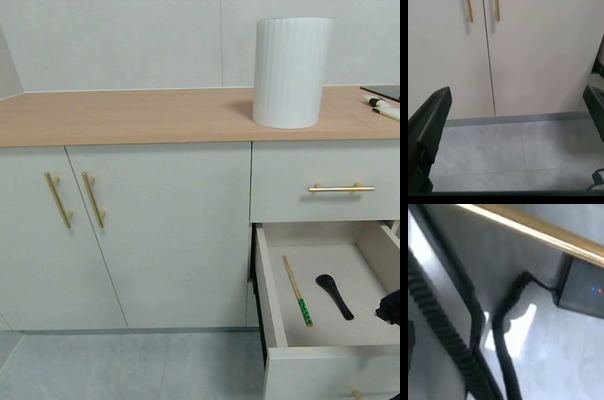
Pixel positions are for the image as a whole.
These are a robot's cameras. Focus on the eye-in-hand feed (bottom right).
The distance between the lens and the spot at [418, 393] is 45cm.
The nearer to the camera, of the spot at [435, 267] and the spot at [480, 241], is the spot at [435, 267].
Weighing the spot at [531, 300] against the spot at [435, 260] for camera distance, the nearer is the spot at [435, 260].
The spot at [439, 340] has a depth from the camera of 41cm.
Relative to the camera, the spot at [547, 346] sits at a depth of 67cm.
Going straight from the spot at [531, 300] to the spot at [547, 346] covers 9cm.
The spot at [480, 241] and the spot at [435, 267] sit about 23cm from each other.
